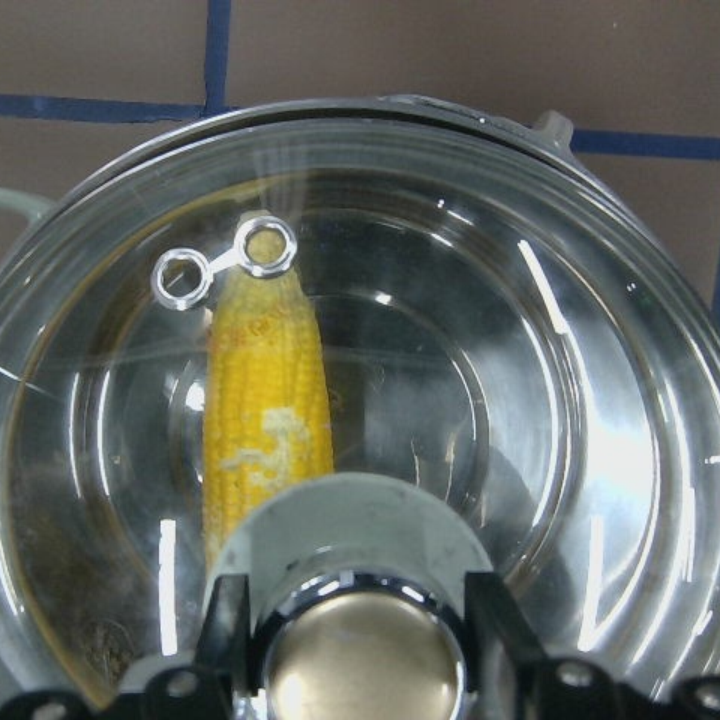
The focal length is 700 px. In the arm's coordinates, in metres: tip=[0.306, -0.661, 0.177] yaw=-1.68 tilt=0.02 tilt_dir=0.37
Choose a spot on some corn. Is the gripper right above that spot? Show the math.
Corn: at (266, 396)
Where the gripper would land: (355, 611)
Offset right in the image ≈ -0.025 m
Offset up in the image ≈ 0.038 m
Image right, in the arm's axes = (cos(yaw), sin(yaw)) = (cos(-1.68), sin(-1.68)) = (-0.109, -0.994)
Image up, in the arm's axes = (-sin(yaw), cos(yaw)) = (0.994, -0.109)
Move = offset right × image right + offset up × image up = -0.025 × (-0.109, -0.994) + 0.038 × (0.994, -0.109) = (0.040, 0.021) m
Target = tip + move = (0.306, -0.661) + (0.040, 0.021) = (0.346, -0.640) m
Distance to move = √(0.040² + 0.021²) = 0.045 m
Lined up (within 0.02 m)? 0.045 ≥ 0.02, so no
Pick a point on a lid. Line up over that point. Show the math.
Lid: at (506, 363)
Where the gripper would land: (355, 611)
Offset right in the image ≈ 0.062 m
Offset up in the image ≈ 0.045 m
Image right, in the arm's axes = (cos(yaw), sin(yaw)) = (cos(-1.68), sin(-1.68)) = (-0.109, -0.994)
Image up, in the arm's axes = (-sin(yaw), cos(yaw)) = (0.994, -0.109)
Move = offset right × image right + offset up × image up = 0.062 × (-0.109, -0.994) + 0.045 × (0.994, -0.109) = (0.038, -0.067) m
Target = tip + move = (0.306, -0.661) + (0.038, -0.067) = (0.344, -0.728) m
Distance to move = √(0.038² + (-0.067)²) = 0.077 m
Lined up before the move (within 0.02 m)? 0.077 ≥ 0.02, so no
